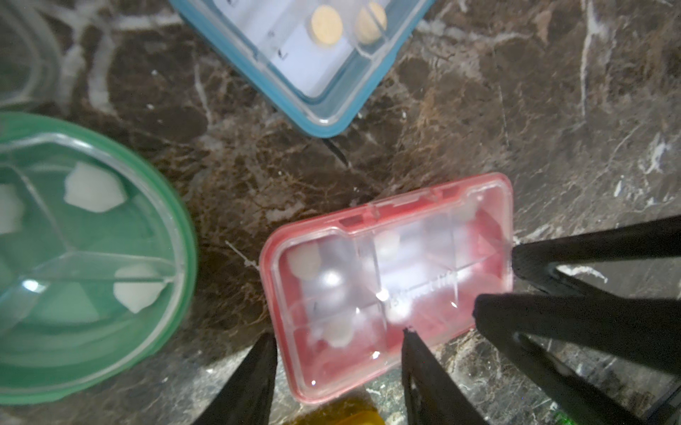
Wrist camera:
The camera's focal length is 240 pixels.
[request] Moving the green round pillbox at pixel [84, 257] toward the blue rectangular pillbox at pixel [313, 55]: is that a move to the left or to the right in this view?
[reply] right
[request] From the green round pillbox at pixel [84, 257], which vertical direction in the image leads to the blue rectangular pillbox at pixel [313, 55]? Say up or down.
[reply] up
